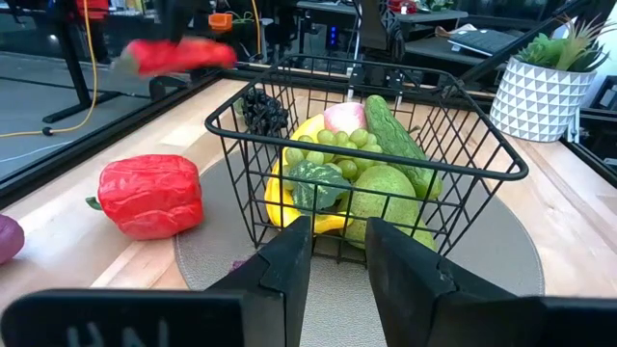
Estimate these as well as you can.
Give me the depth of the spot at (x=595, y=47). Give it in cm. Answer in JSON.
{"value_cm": 48.1}
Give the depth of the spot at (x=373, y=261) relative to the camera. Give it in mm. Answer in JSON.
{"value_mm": 92}
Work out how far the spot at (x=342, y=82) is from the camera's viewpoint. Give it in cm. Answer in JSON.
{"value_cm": 73.1}
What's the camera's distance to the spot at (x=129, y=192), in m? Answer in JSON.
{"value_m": 0.273}
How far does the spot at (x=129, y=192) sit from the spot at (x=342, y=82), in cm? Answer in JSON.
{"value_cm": 56.5}
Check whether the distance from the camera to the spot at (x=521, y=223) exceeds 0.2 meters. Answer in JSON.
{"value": true}
